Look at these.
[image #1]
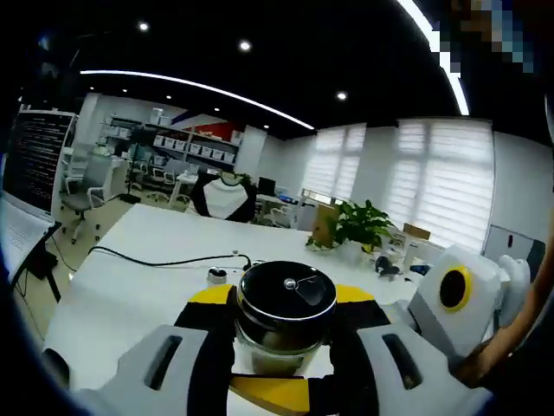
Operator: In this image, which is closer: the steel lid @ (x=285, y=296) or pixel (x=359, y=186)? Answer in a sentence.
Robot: In the depth comparison of the steel lid @ (x=285, y=296) and pixel (x=359, y=186), the closer one is the steel lid @ (x=285, y=296).
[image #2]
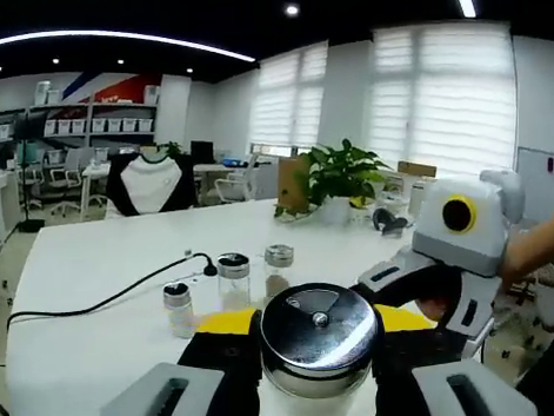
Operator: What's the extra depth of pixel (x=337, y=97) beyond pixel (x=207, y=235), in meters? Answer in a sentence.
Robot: Pixel (x=337, y=97) is farther from the camera than pixel (x=207, y=235) by 2.063 meters.
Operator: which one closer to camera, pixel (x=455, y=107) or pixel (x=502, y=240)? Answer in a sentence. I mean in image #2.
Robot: The nearer to the camera, of pixel (x=455, y=107) and pixel (x=502, y=240), is pixel (x=502, y=240).
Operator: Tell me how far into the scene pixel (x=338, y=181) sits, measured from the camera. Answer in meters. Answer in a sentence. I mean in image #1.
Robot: The depth of pixel (x=338, y=181) is 3.531 meters.
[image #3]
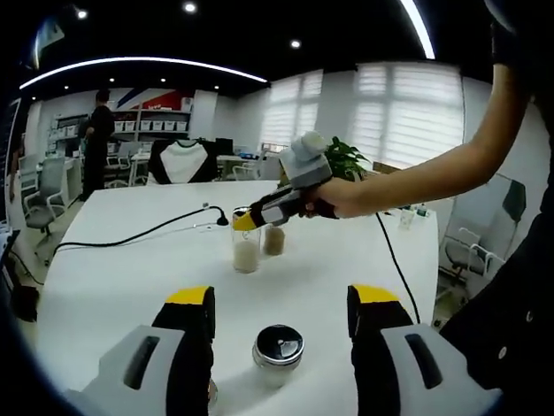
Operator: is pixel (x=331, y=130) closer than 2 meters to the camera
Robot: no
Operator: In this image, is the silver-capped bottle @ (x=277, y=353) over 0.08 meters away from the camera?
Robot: yes
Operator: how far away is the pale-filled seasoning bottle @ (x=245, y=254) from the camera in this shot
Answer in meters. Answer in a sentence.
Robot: The camera sees the pale-filled seasoning bottle @ (x=245, y=254) at a depth of 0.341 meters.
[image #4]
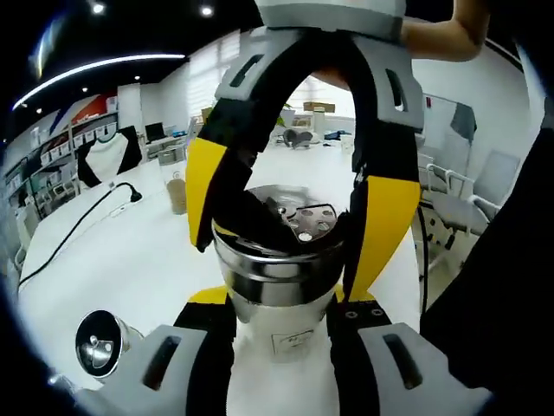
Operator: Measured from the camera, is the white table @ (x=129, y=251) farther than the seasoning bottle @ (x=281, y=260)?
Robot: yes
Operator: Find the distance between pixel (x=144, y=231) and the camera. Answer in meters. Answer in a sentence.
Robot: From the viewpoint of this photo, pixel (x=144, y=231) is 0.252 meters away.
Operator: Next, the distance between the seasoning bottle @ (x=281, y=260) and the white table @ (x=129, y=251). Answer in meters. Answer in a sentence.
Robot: The actual distance between the seasoning bottle @ (x=281, y=260) and the white table @ (x=129, y=251) is close to 0.288 meters.
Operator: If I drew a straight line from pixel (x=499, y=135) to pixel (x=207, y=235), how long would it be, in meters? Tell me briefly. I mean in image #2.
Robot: Straight-line distance, pixel (x=499, y=135) to pixel (x=207, y=235): 2.489 meters.
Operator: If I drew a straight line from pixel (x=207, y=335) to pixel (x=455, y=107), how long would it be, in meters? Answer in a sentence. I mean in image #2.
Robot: The direct distance between pixel (x=207, y=335) and pixel (x=455, y=107) works out to 2.678 meters.
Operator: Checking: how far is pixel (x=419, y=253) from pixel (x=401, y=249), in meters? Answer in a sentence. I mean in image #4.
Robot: The real-world distance between pixel (x=419, y=253) and pixel (x=401, y=249) is approximately 1.388 meters.
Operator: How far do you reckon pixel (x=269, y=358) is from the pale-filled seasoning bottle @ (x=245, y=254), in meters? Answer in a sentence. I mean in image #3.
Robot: The actual distance between pixel (x=269, y=358) and the pale-filled seasoning bottle @ (x=245, y=254) is close to 0.235 meters.
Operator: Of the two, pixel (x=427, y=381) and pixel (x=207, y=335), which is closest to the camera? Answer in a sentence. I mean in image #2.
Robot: Of pixel (x=427, y=381) and pixel (x=207, y=335), the lower depth value goes to pixel (x=427, y=381).
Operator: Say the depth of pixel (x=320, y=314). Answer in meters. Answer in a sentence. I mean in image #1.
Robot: The range from the camera to pixel (x=320, y=314) is 0.070 meters.
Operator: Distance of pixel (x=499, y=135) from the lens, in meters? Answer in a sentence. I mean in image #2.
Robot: From the lens, pixel (x=499, y=135) is about 1.517 meters away.
